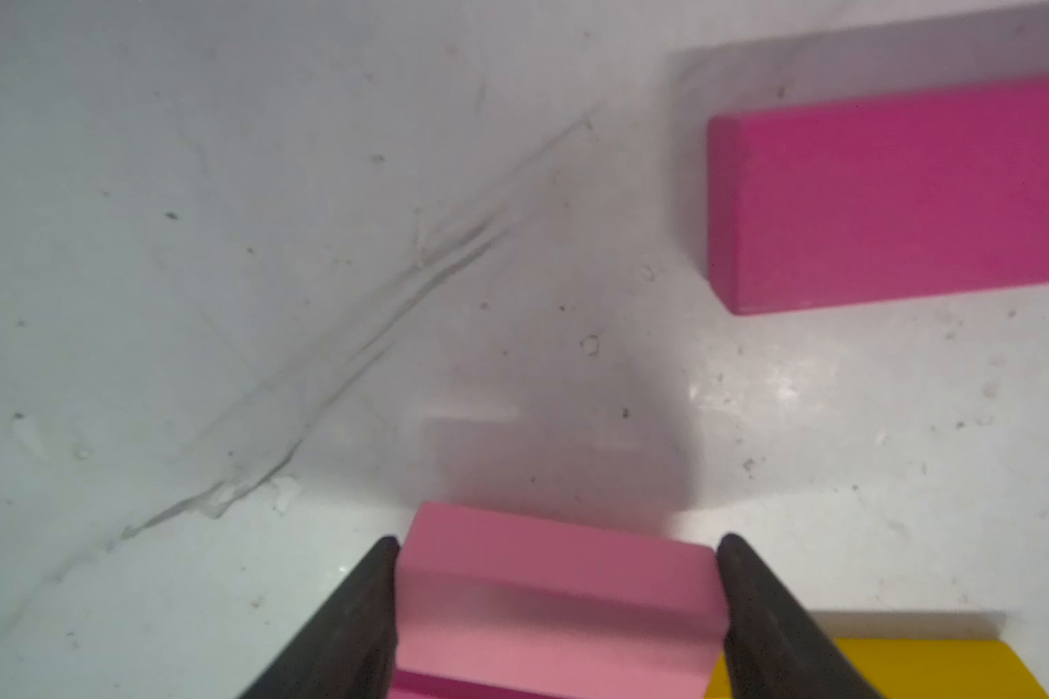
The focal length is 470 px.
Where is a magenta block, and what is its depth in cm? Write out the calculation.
Location: (932, 190)
Edge pixels: (939, 87), (961, 293)
Size in pixels = √((961 − 939)² + (293 − 87)²) = 207 px
True size ≈ 2.9 cm
Distance = focal length × true size ÷ size in pixels = 470 × 2.9 ÷ 207 = 6.6 cm
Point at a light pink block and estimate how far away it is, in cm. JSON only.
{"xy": [557, 601], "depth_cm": 8.4}
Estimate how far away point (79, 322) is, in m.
0.09
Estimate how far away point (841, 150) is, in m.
0.07
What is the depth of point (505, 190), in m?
0.08
